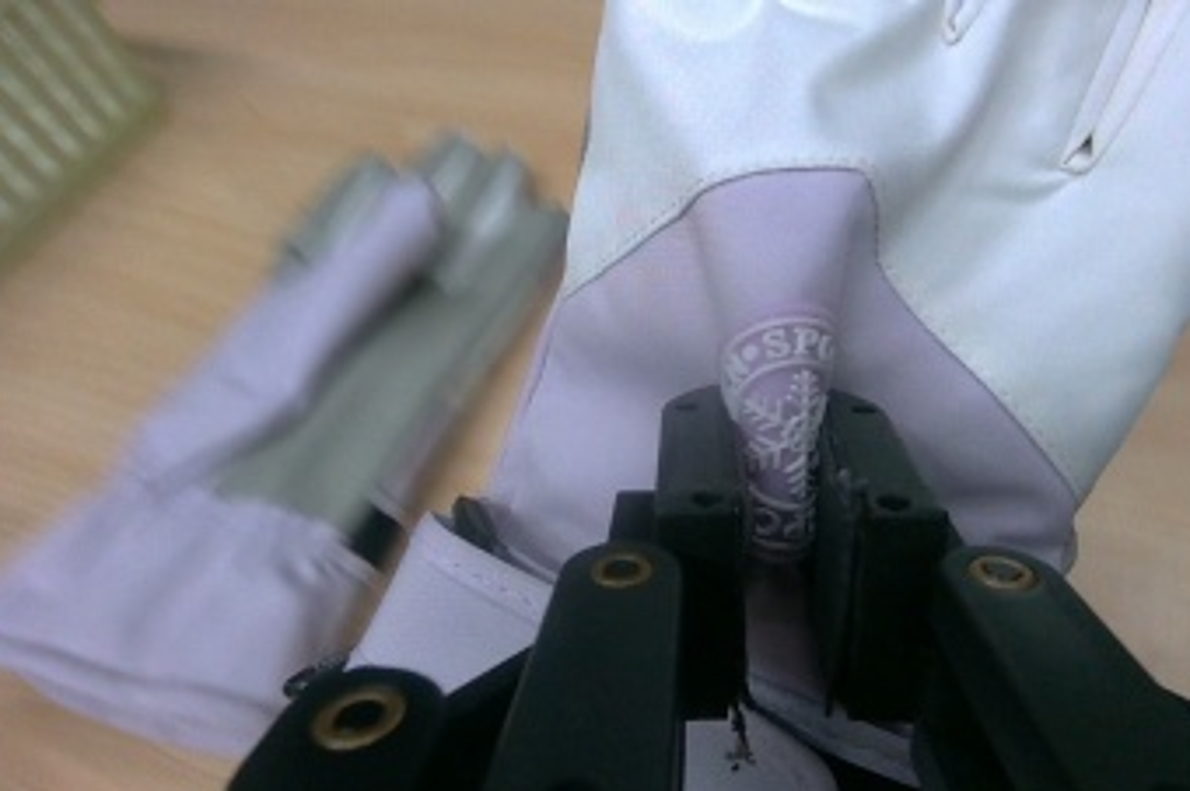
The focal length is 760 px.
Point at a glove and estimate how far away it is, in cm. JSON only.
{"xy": [194, 582], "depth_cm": 22.0}
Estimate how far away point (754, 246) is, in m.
0.091
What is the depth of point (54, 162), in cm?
36.2
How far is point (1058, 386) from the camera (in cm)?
9.6
